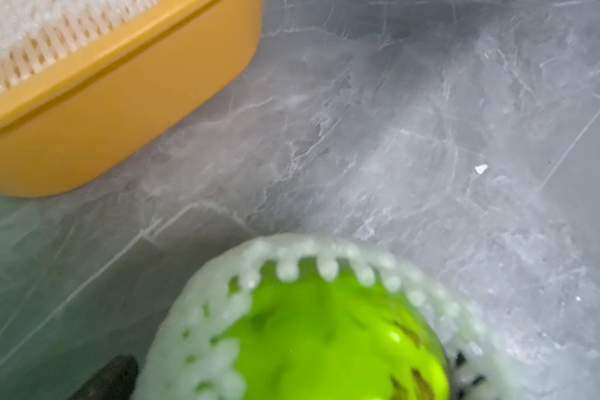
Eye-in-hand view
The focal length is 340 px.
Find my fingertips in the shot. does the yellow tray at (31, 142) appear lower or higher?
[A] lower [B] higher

B

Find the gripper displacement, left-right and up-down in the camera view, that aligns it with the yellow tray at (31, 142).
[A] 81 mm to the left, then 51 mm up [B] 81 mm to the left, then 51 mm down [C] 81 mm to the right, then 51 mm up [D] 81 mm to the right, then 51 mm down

A

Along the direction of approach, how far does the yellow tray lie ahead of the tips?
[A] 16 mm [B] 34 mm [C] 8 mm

B

